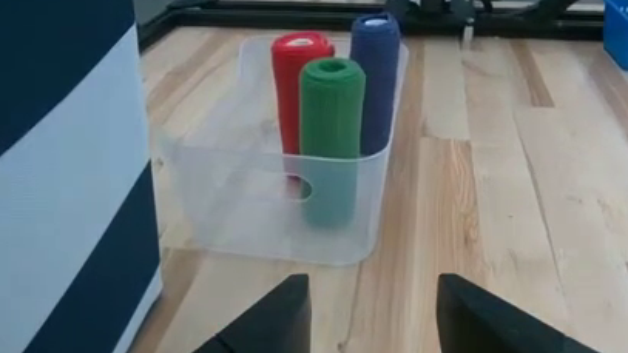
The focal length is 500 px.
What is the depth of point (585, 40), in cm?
68.4
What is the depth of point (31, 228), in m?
0.156
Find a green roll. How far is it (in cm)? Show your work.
Position in the image: (334, 76)
Edge pixels: (332, 59), (332, 227)
Size in pixels = 227 - 59 = 168 px
Actual size ≈ 10.1 cm
Distance from the camera = focal length · actual size / size in pixels = 500 · 10.1 / 168 = 30.1 cm
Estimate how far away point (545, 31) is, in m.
0.689
